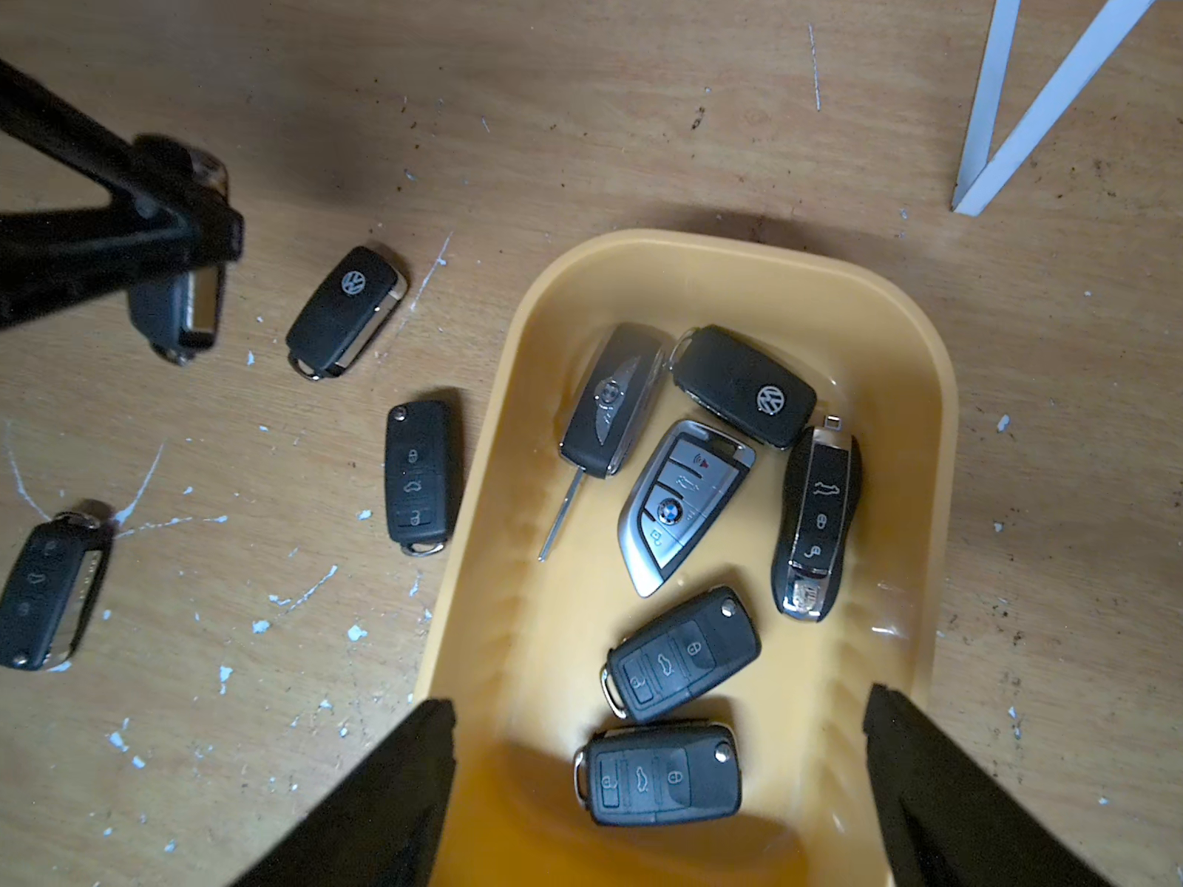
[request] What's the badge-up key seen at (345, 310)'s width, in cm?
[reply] 4 cm
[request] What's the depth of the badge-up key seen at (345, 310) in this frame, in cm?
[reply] 25 cm
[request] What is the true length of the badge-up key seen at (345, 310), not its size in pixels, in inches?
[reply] 3 in
